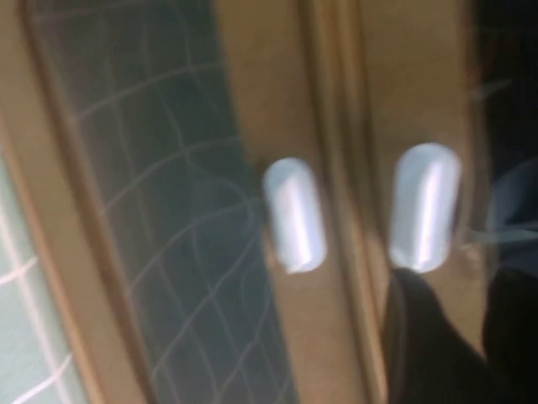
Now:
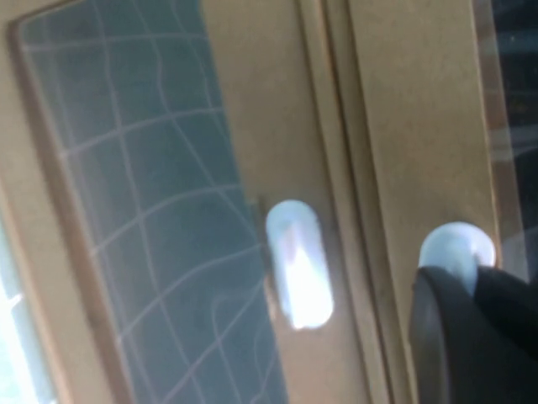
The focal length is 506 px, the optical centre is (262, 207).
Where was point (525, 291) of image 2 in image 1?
on the gripper
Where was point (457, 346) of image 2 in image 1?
on the gripper
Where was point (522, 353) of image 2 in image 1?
on the gripper
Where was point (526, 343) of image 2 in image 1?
on the gripper
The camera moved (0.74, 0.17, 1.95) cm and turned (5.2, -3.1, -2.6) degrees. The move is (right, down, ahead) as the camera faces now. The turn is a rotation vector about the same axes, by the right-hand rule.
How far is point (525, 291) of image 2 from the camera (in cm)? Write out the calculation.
In image 1: it moves with the camera, so can't triangulate
Depth by eye ≈ 9.8 cm
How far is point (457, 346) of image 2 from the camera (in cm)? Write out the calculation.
In image 1: it moves with the camera, so can't triangulate
Depth by eye ≈ 7.5 cm
